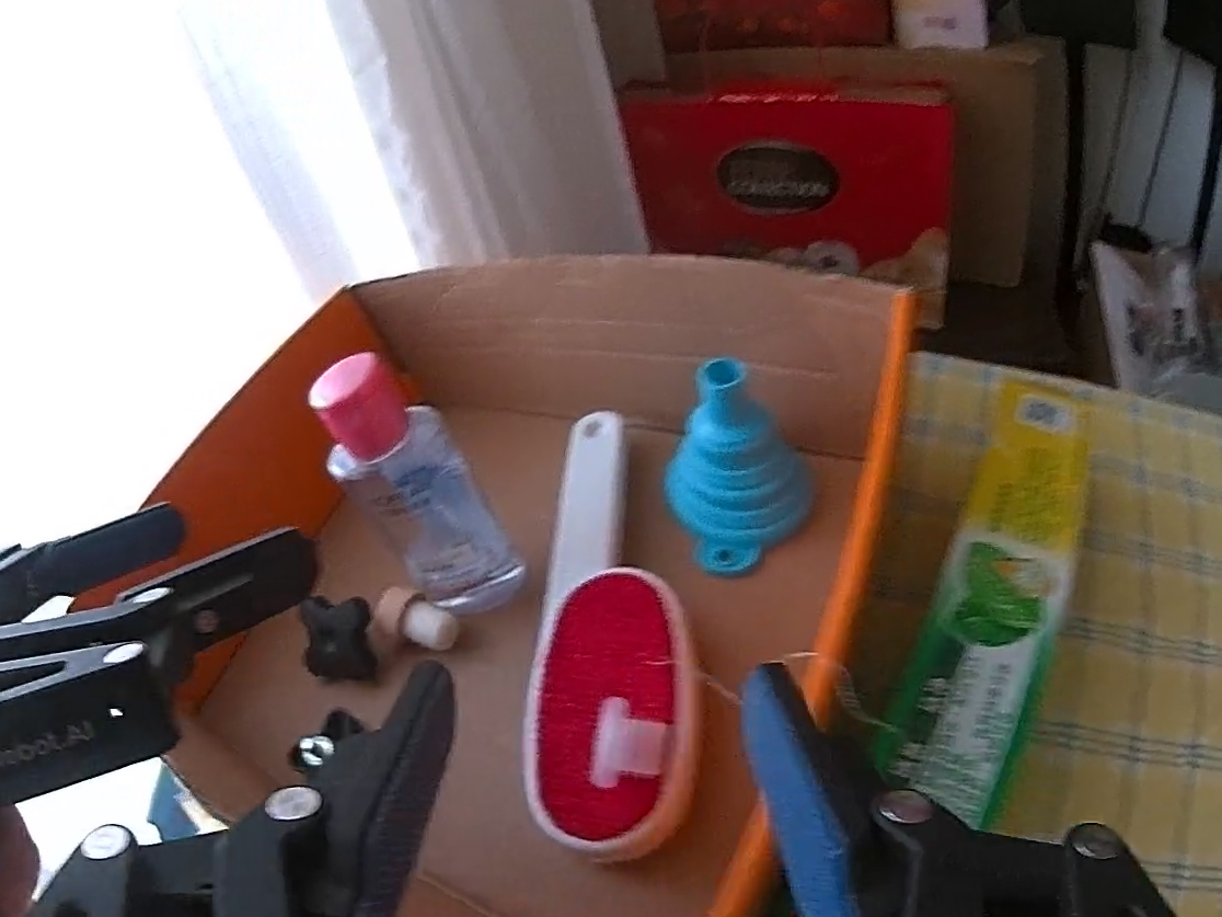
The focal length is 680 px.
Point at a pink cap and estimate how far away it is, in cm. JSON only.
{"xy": [362, 407], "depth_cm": 21.3}
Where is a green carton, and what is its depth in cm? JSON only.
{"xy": [989, 627], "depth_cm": 17.3}
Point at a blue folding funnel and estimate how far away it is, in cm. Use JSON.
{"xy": [730, 472], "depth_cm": 26.4}
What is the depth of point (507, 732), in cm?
25.1
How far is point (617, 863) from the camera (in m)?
0.206
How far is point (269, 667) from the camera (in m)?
0.303
